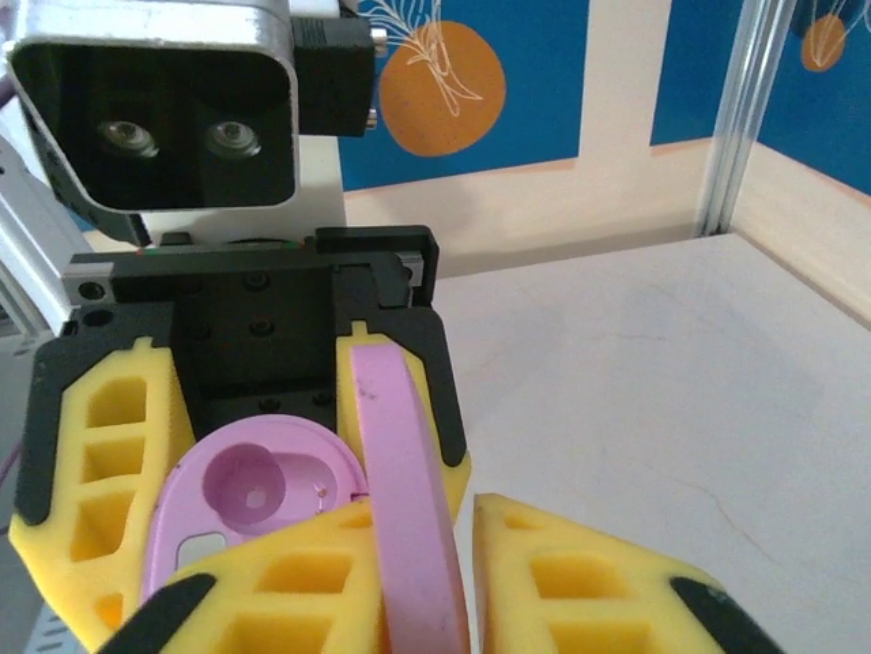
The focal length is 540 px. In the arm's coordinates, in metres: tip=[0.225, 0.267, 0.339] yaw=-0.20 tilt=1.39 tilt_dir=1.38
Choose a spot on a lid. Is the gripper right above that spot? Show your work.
Lid: at (402, 492)
Spot straight below the gripper: (440, 519)
Gap right in the picture ≈ -0.003 m
Gap up in the picture ≈ -0.016 m, ignoring height (the point only appears above the landing spot because of the viewpoint)
Picture right, in the arm's axes = (cos(yaw), sin(yaw)) = (cos(-0.20), sin(-0.20)) = (0.980, -0.199)
Picture up, in the arm's axes = (-sin(yaw), cos(yaw)) = (0.199, 0.980)
Move = gap right × picture right + gap up × picture up = -0.003 × (0.980, -0.199) + (-0.016) × (0.199, 0.980) = (-0.006, -0.015) m
Target = tip + move = (0.225, 0.267) + (-0.006, -0.015) = (0.219, 0.252) m
Length of the move = √((-0.006)² + (-0.015)²) = 0.016 m
Lined up (within 0.02 m)? 0.016 < 0.02, so yes
